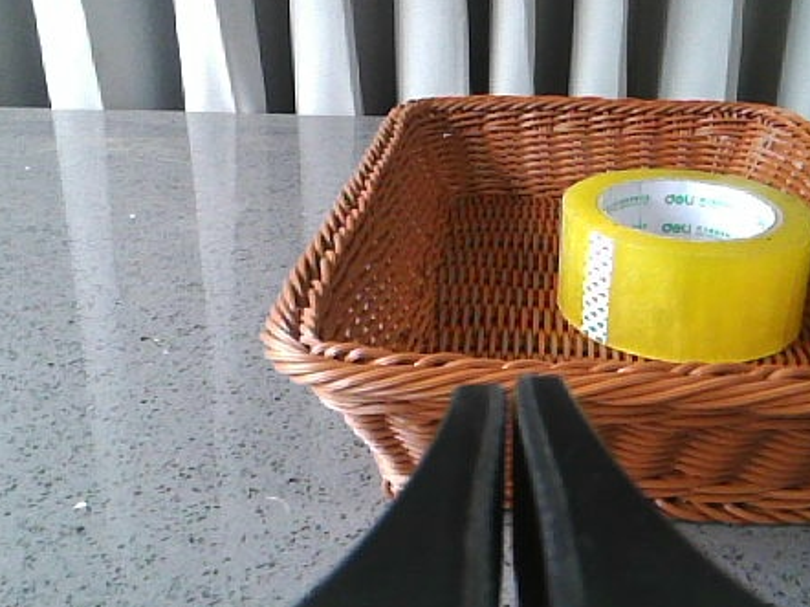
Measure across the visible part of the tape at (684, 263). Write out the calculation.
Real span ≈ 10.2 cm
Edges: (562, 257), (809, 274)
Span in pixels = √((809 − 562)² + (274 − 257)²) = 248 px
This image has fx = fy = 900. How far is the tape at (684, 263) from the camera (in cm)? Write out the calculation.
Distance = focal length × real span / span in pixels = 900 × 10.2 / 248 = 37.0 cm
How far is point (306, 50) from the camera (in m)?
0.764
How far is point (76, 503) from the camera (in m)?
0.295
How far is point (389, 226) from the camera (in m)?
0.401
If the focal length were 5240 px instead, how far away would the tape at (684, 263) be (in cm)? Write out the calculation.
Distance = focal length × real span / span in pixels = 5240 × 10.2 / 248 = 215.5 cm
